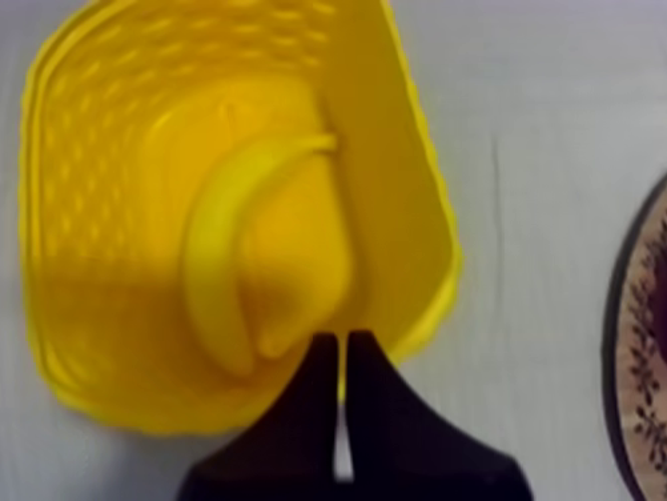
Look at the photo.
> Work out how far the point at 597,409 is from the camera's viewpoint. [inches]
11.1
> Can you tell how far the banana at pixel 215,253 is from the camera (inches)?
12.2
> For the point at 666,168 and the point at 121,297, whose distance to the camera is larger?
point at 666,168
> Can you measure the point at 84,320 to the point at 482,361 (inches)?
8.9
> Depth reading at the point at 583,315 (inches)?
11.7
